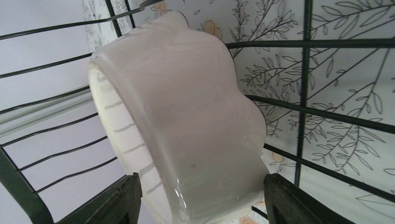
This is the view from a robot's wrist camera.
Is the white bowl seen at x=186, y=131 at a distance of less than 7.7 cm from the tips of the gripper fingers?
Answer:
yep
